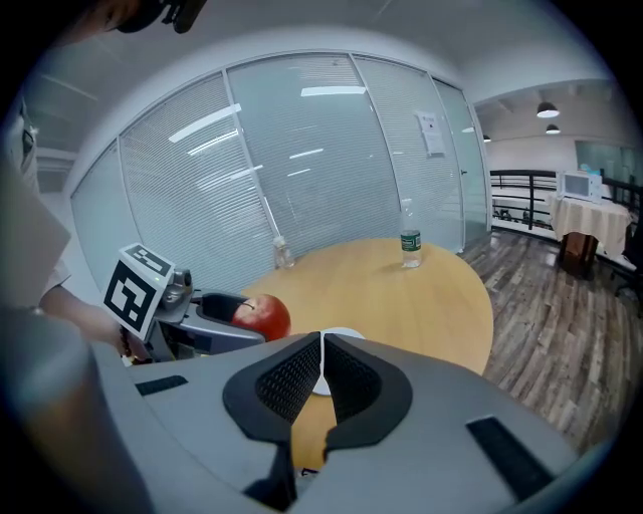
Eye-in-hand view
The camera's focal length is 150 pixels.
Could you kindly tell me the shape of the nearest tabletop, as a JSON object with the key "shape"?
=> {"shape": "rounded"}
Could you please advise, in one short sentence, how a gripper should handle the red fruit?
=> Please hold it gently around its sides, using only light pressure so that it doesn't bruise.
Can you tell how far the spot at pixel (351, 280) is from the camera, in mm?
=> 531 mm
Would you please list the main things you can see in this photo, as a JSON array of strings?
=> ["apple", "wooden table", "clear bottles", "white plate", "black and white marker", "grippers", "glass partition with blinds", "microwave", "table with a pale cloth", "ceiling lamps", "wood-look floor"]
